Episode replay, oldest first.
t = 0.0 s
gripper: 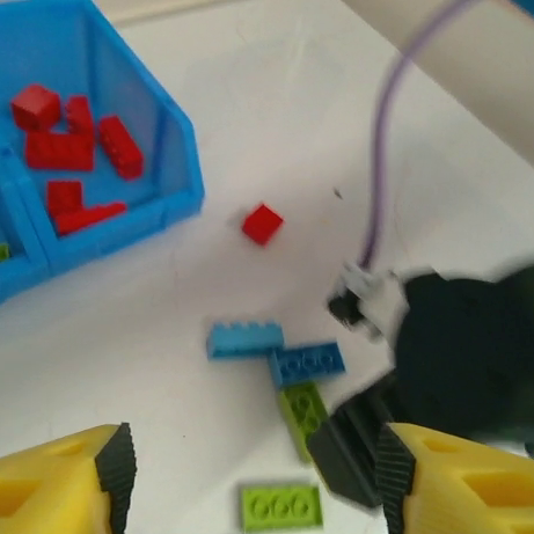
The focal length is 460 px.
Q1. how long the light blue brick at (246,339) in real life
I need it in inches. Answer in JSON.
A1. {"answer_in": 2.7}

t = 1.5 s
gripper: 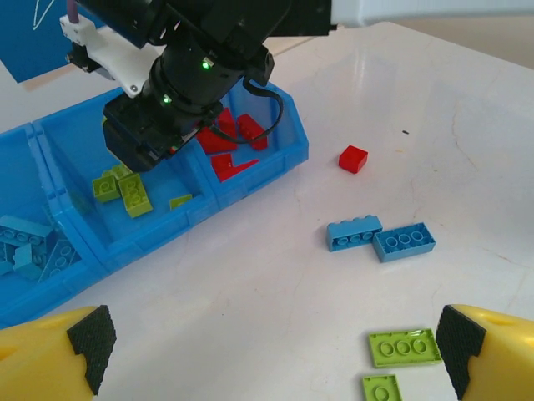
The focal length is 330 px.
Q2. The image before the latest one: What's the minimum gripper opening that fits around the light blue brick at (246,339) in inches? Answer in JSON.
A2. {"answer_in": 1.2}

